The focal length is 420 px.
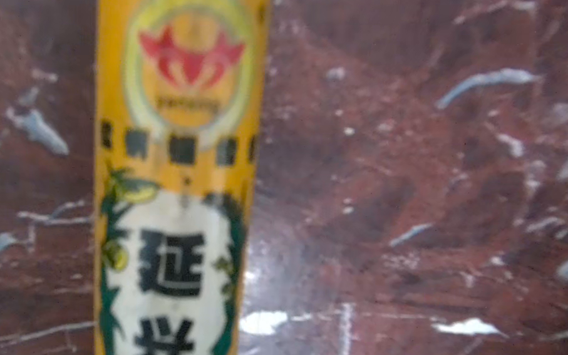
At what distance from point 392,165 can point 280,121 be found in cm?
2.4

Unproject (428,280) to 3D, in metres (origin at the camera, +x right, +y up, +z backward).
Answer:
(0.028, -0.021, -0.100)

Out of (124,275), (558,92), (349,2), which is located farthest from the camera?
(558,92)

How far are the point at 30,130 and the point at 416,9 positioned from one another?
0.064 metres

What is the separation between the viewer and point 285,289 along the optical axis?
0.088 metres

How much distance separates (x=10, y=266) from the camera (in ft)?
0.210

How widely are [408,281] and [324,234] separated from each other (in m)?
0.023

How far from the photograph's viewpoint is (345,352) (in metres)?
0.099

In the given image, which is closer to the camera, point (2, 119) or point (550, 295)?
point (2, 119)

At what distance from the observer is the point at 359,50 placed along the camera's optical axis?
0.077 metres

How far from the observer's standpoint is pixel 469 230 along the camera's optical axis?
9.9 centimetres

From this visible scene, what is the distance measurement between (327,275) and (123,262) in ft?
0.164

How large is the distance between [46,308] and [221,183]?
1.83 inches

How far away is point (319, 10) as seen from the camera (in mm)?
72

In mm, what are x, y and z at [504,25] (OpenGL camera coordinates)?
(34, 23, -85)

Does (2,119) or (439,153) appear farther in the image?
(439,153)

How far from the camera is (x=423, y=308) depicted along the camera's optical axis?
0.102 m

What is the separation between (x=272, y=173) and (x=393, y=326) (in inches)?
1.84

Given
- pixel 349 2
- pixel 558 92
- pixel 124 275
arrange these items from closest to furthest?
pixel 124 275, pixel 349 2, pixel 558 92

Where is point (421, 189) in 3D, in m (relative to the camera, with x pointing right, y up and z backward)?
(0.024, -0.003, -0.091)

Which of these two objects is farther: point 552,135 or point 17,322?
point 552,135

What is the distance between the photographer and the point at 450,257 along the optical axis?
0.100 metres

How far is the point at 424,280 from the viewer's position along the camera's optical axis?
0.100 meters
